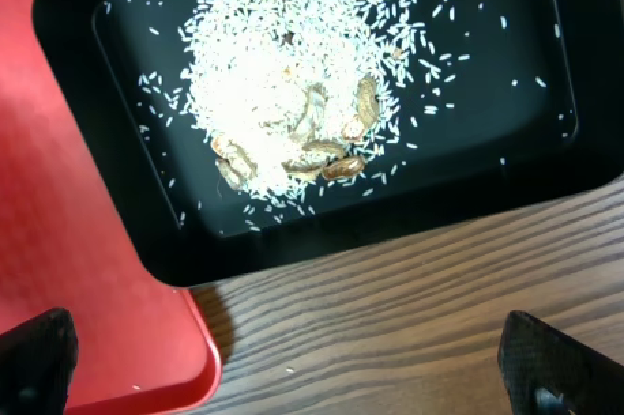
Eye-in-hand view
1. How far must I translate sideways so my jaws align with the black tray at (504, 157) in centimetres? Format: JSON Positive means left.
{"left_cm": -12.2}
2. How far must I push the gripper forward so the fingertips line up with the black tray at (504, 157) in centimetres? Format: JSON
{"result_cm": 15.9}
